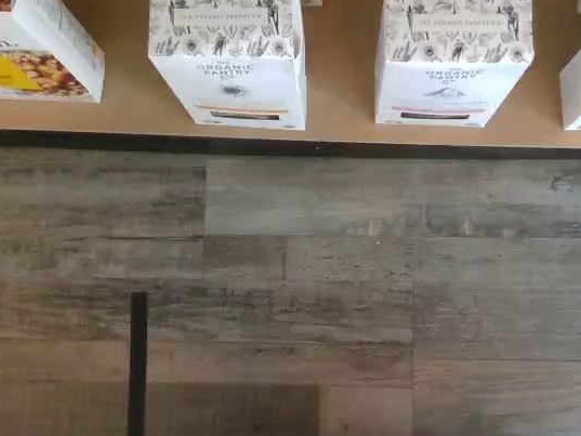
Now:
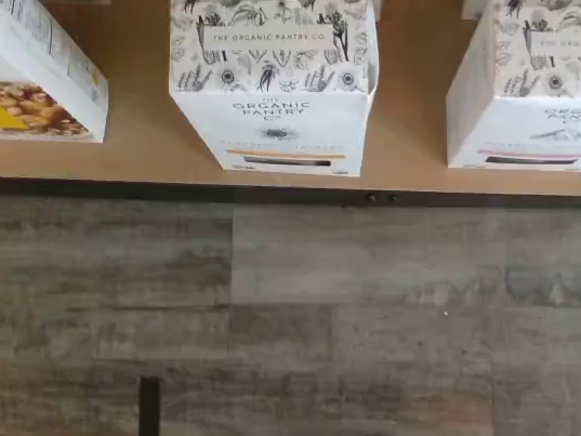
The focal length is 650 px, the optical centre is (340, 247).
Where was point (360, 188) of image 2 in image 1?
[305, 140]
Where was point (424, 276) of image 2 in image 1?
[361, 213]
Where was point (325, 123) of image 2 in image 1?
[267, 82]
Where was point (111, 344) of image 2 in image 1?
[108, 266]
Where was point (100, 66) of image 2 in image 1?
[98, 42]
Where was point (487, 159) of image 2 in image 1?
[401, 115]
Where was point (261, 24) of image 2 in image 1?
[215, 7]
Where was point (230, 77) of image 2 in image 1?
[193, 45]
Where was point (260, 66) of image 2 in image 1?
[214, 37]
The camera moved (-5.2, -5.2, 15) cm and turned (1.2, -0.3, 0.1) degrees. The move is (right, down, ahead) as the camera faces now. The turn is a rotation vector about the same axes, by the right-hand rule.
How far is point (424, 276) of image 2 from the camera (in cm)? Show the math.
Match in image 1: (361, 213)
Lens distortion: small
With the camera's turn undone = (361, 213) rotated by (-1.2, 0.3, -0.1) degrees = (364, 227)
Parallax in x = 364 − 424 = -60 px
Pixels from centre = 364 − 340 = 24 px
Depth = (focal length × move right − pixels from centre × move ahead) ÷ parallax = (650 × (-5.2) − 24 × 15) ÷ (-60) = (-3380 − 360) ÷ (-60) = -3740 ÷ (-60) = 62.3 cm
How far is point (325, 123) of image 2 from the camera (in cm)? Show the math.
Match in image 1: (267, 82)
Lens distortion: small
With the camera's turn undone = (267, 82) rotated by (-1.2, 0.3, -0.1) degrees = (271, 97)
Parallax in x = 271 − 325 = -54 px
Pixels from centre = 271 − 340 = -69 px
Depth = (focal length × move right − pixels from centre × move ahead) ÷ parallax = (650 × (-5.2) − (-69) × 15) ÷ (-54) = (-3380 − (-1035)) ÷ (-54) = -2345 ÷ (-54) = 43.4 cm
